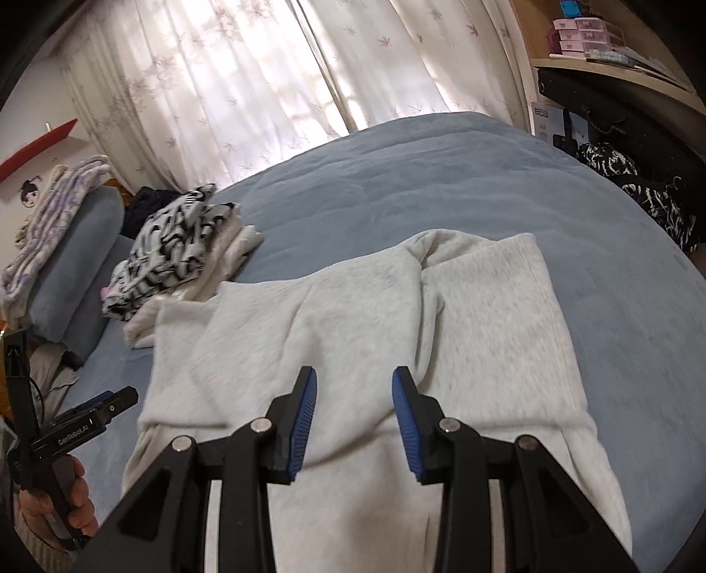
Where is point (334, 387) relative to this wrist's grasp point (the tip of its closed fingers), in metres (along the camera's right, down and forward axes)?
(-0.016, 0.028, 0.078)

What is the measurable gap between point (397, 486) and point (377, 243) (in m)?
0.33

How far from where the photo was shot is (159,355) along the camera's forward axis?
13.39 inches

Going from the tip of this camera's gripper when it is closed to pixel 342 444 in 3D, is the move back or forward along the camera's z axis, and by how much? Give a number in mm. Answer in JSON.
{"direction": "forward", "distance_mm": 59}

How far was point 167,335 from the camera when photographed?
0.36 m

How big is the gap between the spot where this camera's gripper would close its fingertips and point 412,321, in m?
0.10

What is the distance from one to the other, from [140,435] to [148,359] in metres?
0.21

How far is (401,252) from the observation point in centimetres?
27.7

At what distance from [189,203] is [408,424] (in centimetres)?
53.4

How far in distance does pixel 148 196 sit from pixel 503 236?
1567 millimetres

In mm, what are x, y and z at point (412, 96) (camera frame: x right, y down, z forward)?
(262, -933, 924)

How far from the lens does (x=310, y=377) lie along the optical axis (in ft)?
0.37

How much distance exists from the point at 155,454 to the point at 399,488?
0.32 metres

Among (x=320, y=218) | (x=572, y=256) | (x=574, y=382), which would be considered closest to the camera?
(x=574, y=382)

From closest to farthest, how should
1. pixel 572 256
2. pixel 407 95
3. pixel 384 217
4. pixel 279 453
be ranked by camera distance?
pixel 279 453
pixel 572 256
pixel 384 217
pixel 407 95

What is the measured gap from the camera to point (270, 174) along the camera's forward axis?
1011mm

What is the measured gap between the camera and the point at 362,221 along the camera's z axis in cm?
47.1

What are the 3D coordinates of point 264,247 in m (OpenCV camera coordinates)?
(-0.188, -0.120, 0.540)

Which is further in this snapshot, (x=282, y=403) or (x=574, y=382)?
(x=574, y=382)

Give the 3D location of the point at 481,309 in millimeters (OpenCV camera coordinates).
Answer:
(127, 5, 250)

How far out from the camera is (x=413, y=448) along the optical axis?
0.08 meters

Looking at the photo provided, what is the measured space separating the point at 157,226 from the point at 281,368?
0.52 meters

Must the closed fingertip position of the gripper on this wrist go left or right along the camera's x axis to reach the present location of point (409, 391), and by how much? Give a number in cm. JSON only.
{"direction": "right", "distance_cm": 2.0}

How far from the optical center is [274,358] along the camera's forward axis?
0.788 feet

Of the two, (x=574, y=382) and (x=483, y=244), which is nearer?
(x=574, y=382)

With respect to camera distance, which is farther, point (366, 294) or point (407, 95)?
point (407, 95)

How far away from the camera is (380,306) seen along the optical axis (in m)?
0.24
